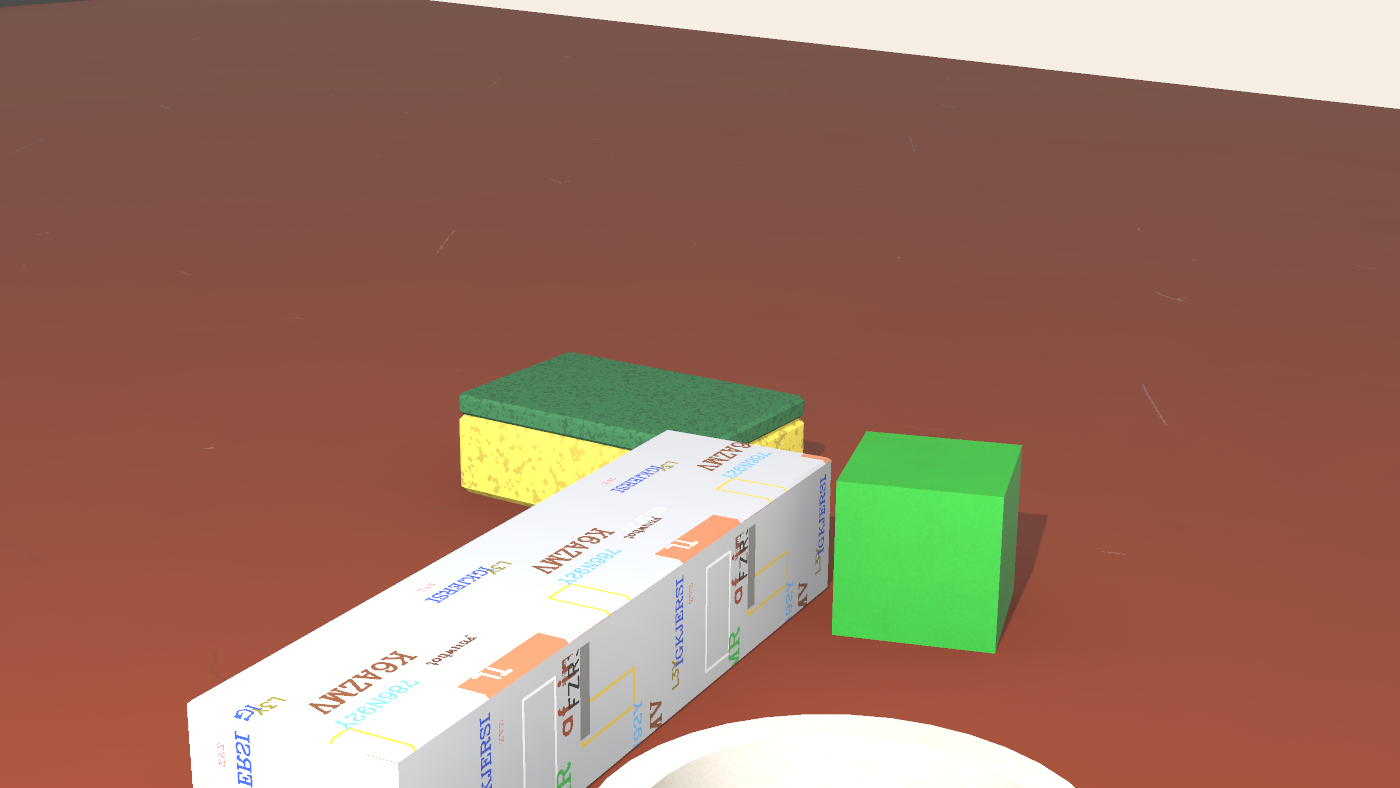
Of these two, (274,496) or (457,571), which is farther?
(274,496)

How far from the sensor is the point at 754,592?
0.465 meters

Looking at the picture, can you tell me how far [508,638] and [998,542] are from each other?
132 millimetres

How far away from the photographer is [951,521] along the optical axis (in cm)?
46.3

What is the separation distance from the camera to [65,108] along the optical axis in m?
1.256

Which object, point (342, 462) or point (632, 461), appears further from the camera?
point (342, 462)

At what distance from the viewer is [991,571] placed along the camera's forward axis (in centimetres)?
46.4

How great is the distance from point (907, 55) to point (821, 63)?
0.290ft

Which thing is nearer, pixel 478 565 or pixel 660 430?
pixel 478 565

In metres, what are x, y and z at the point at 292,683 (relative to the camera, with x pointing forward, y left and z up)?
(0.367, 0.077, -0.054)

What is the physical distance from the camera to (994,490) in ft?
1.516

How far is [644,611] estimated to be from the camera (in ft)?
1.362

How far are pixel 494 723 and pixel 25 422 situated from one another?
0.327 m

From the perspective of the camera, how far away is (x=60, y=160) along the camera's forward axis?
1080 millimetres

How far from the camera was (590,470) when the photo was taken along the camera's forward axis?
0.545 meters

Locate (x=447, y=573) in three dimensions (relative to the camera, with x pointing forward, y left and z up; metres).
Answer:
(0.420, 0.054, -0.039)

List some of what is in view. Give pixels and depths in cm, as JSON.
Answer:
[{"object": "box", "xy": [538, 633], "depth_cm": 39.0}]

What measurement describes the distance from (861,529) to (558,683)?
0.109m
